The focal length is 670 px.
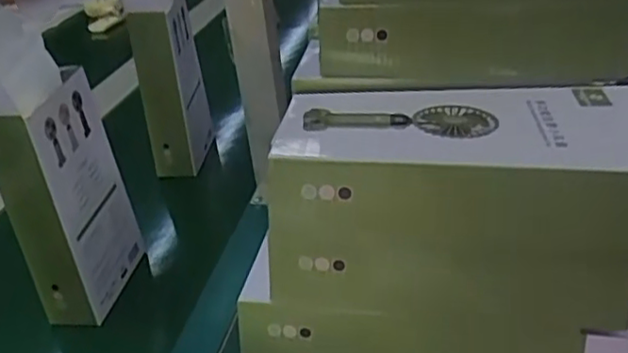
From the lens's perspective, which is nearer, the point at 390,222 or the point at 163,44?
the point at 390,222

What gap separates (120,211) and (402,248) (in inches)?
13.37

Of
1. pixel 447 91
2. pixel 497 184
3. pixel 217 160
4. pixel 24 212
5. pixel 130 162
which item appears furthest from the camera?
pixel 217 160

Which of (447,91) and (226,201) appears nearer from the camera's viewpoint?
(447,91)

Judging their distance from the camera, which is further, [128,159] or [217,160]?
[217,160]

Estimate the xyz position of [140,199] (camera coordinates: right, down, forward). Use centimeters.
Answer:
(-20.9, 2.7, 79.5)

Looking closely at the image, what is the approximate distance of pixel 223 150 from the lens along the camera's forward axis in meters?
0.87

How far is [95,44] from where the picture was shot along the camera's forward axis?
141.3 centimetres

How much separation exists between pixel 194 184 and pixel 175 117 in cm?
9.1

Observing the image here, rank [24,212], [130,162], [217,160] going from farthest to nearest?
[217,160]
[130,162]
[24,212]

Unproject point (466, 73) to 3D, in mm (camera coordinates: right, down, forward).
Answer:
(122, -82, 532)

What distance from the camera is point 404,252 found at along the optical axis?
37.3 cm

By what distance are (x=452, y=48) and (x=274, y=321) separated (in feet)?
0.78

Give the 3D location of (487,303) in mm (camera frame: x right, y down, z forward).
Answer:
(99, 73, 385)

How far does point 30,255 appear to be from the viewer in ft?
1.81

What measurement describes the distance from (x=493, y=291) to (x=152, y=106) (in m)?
0.48

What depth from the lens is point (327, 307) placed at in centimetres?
39.7

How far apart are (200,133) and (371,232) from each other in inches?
20.74

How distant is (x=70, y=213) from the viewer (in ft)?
1.74

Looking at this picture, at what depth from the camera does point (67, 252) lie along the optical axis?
53.7 cm

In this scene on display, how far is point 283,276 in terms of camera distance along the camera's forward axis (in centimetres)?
38.7

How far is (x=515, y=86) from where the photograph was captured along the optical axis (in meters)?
0.43

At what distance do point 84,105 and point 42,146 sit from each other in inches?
2.97
